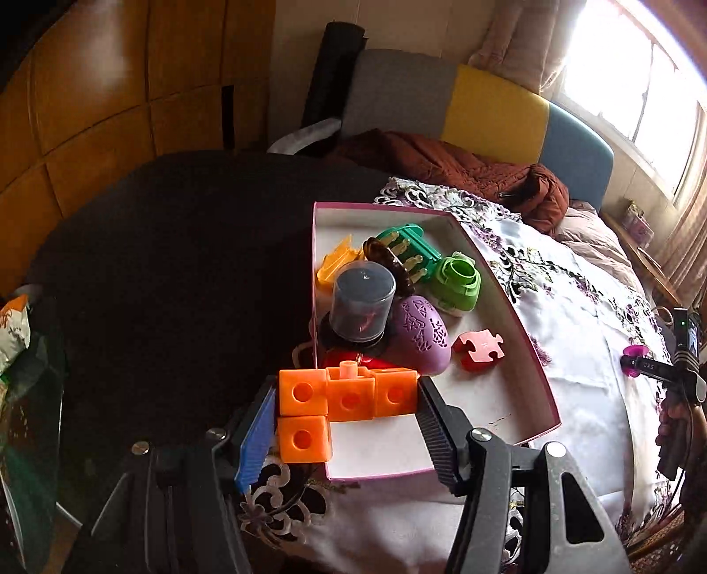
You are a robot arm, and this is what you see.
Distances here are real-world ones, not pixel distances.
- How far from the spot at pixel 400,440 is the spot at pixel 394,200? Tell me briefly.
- About 34.9 centimeters.
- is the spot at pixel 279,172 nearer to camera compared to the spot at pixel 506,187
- Yes.
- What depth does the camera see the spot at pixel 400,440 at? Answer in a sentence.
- The depth is 17.3 centimeters.
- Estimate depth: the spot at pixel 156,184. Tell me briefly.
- 40.6 centimeters from the camera.
